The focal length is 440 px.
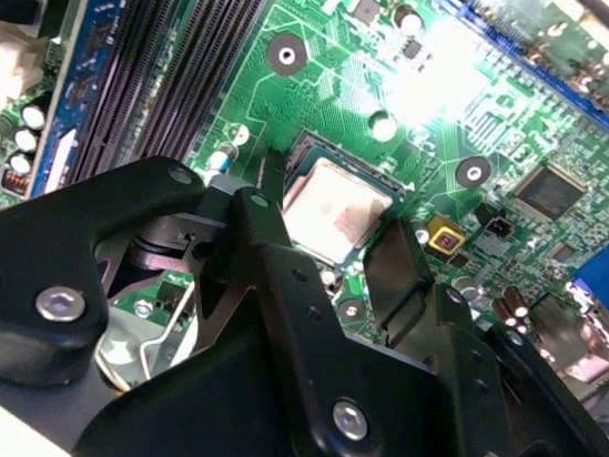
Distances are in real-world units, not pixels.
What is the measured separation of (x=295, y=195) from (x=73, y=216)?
3.26 inches

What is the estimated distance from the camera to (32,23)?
104 mm

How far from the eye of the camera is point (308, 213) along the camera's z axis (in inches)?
6.09

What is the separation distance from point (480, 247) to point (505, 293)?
0.03 m

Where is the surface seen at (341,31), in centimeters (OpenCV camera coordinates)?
(1.1, -5.7, 12.8)

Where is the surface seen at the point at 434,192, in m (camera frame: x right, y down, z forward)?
(0.046, -0.013, 0.157)

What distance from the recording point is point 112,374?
19.1 centimetres

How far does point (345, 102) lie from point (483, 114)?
45mm

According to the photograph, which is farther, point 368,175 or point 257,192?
point 368,175

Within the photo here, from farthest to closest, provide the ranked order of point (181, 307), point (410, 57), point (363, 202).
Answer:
1. point (181, 307)
2. point (363, 202)
3. point (410, 57)

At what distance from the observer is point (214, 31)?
124 millimetres

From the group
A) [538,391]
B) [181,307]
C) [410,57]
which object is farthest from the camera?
[181,307]

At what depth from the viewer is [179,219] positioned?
3.99 inches

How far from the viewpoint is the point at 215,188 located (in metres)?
0.12

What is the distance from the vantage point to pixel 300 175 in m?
0.15

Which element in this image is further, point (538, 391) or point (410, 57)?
point (410, 57)

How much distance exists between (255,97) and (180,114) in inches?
0.95

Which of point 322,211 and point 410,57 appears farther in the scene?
point 322,211

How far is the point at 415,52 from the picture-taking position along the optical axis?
0.13m

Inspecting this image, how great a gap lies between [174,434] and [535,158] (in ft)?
0.47

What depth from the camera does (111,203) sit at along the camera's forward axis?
0.283 feet

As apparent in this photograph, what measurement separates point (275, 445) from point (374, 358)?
1.23 inches

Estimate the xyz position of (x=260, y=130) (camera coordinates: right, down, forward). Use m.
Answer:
(-0.015, -0.032, 0.144)
